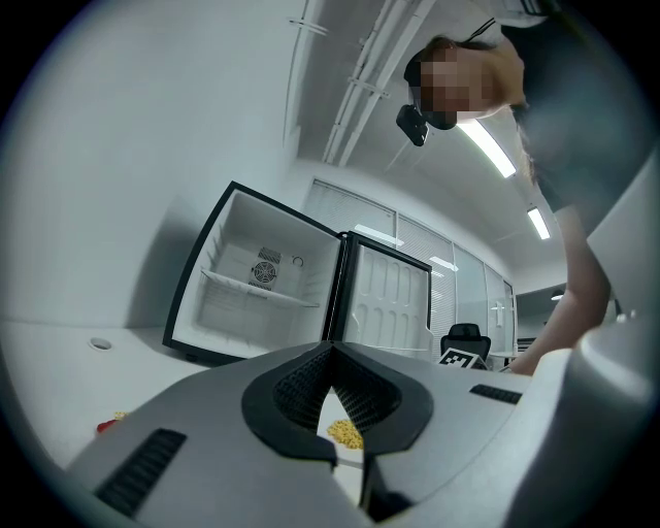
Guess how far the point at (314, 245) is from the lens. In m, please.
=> Roughly 0.604 metres.
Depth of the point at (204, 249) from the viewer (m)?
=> The point at (204, 249) sits about 0.323 metres away.
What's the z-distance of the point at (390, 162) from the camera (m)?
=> 1.940 metres, roughly.
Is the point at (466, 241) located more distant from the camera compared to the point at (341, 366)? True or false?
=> true
